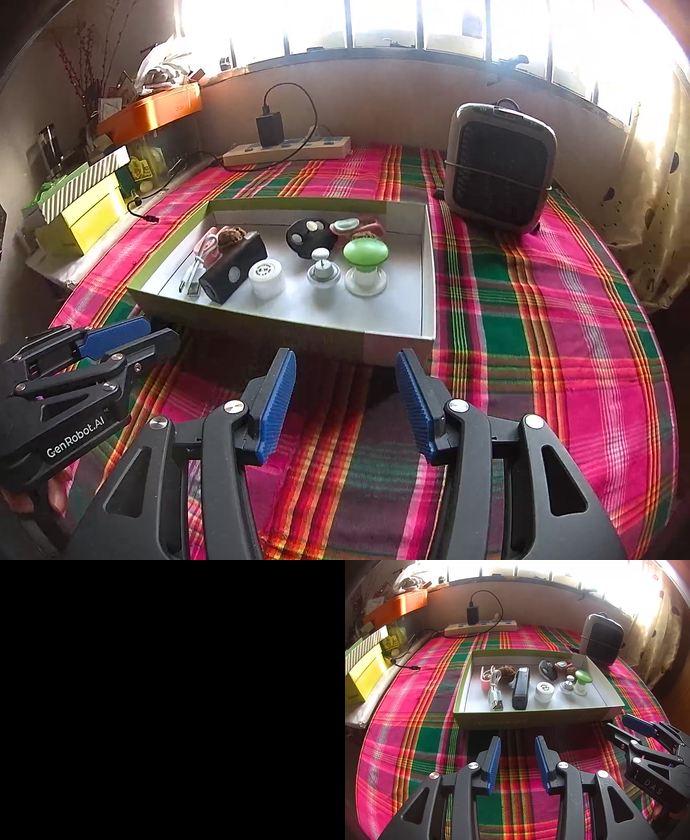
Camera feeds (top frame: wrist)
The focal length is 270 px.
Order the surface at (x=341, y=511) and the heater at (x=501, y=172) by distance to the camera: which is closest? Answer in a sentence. The surface at (x=341, y=511) is closer.
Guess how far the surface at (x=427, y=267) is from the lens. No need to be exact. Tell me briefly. Depth: 194 millimetres.
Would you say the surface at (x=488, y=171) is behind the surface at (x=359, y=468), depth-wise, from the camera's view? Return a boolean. true
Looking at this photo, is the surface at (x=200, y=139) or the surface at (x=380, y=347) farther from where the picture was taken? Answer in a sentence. I think the surface at (x=200, y=139).
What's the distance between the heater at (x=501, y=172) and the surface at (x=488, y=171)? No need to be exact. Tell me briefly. About 14 millimetres, straight-line.
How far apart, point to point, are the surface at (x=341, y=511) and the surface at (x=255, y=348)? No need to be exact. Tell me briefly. ~121 millimetres
